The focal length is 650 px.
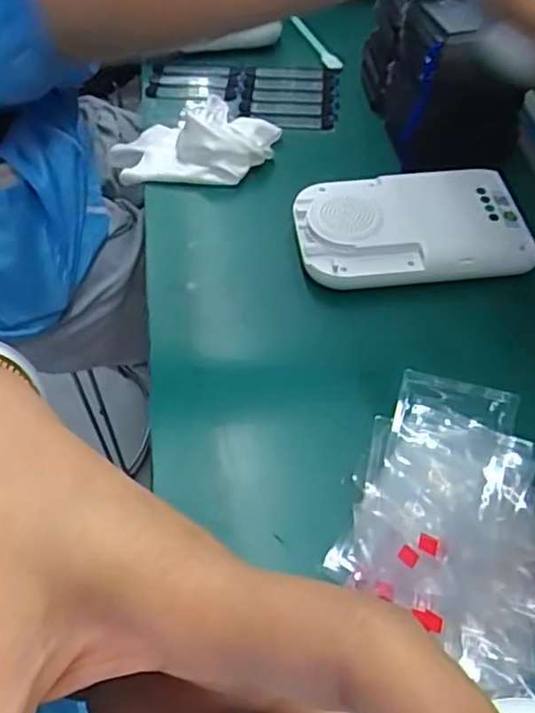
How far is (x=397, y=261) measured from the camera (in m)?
0.43

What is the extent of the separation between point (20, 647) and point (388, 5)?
0.57 metres

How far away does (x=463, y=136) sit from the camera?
0.52m

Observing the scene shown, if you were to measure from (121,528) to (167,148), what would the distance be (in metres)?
0.44

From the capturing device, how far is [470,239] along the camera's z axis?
0.43 metres

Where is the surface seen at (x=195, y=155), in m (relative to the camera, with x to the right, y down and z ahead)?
(-0.055, -0.153, 0.501)

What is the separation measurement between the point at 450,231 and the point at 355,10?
266 mm

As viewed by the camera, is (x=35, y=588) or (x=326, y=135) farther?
(x=326, y=135)

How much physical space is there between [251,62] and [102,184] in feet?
0.80

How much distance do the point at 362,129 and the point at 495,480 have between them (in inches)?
12.74

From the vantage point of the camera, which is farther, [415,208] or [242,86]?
[242,86]

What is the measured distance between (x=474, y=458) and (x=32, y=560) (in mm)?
265

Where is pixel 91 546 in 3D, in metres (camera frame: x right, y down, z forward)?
(-0.033, 0.036, 0.123)

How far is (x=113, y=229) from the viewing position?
2.493 feet

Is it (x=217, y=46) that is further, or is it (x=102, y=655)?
(x=217, y=46)

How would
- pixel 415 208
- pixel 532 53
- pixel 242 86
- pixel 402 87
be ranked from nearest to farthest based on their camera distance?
pixel 532 53 → pixel 415 208 → pixel 402 87 → pixel 242 86

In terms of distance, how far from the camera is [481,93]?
0.48 meters

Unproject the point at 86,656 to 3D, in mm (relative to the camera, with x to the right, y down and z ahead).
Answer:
(-34, 56, 120)

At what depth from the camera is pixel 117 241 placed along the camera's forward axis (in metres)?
0.76

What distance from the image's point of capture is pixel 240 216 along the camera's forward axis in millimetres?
507

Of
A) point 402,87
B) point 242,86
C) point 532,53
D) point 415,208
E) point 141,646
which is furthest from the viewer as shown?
point 242,86

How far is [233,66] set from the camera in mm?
606

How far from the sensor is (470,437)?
339 mm
